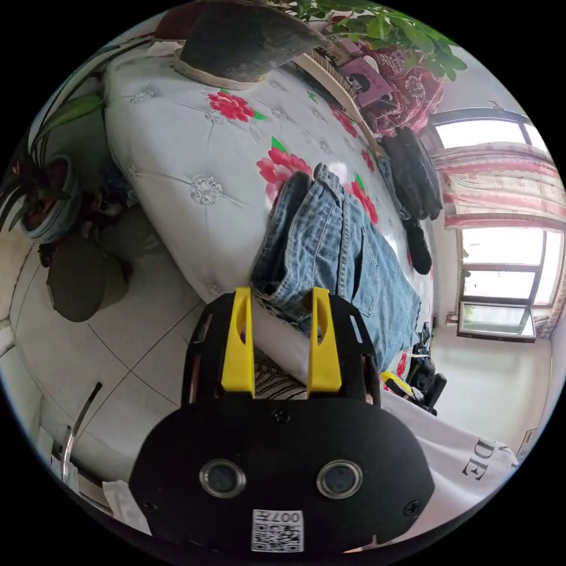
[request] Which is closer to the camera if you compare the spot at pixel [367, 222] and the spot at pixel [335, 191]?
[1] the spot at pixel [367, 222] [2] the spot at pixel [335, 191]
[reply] [2]
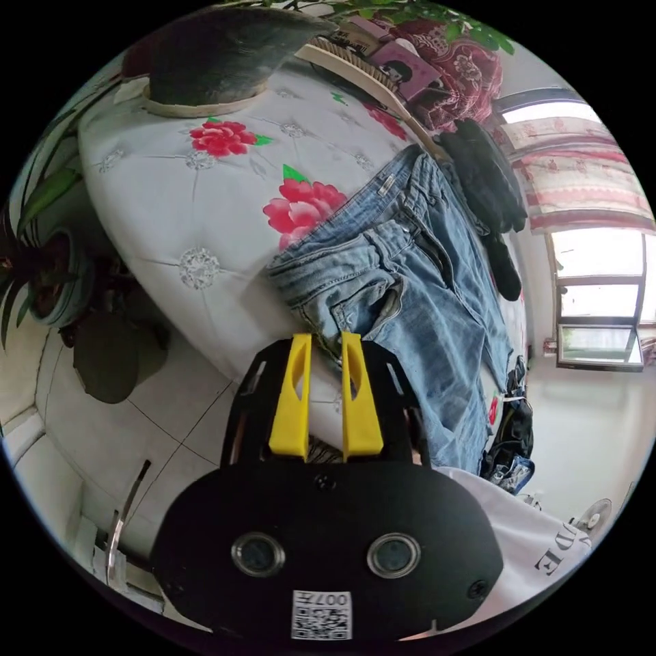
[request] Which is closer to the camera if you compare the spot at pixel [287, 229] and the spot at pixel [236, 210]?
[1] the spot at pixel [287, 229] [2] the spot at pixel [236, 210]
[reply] [2]
